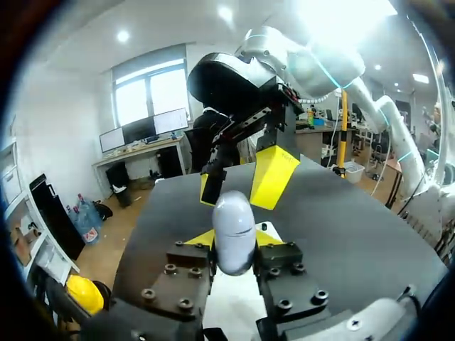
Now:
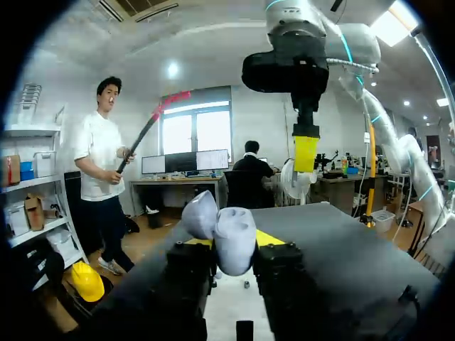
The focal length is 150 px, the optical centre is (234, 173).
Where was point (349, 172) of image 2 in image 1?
[315, 123]
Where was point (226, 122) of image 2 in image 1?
[182, 80]
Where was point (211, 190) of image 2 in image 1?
[174, 152]
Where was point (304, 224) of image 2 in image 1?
hidden
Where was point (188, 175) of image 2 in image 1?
[148, 142]
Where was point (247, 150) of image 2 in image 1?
[205, 105]
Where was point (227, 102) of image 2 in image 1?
[181, 60]
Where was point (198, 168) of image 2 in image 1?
[157, 132]
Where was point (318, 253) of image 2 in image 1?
[307, 215]
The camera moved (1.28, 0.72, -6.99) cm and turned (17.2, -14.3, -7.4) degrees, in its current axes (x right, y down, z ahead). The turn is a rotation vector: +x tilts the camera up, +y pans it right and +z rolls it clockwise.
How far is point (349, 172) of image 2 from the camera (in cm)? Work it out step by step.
Same point in image 1: (315, 123)
Lens distortion: too large to triangulate
Depth: about 167.5 cm
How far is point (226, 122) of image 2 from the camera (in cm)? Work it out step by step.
Same point in image 1: (182, 80)
Lens distortion: too large to triangulate
Depth: about 293.1 cm
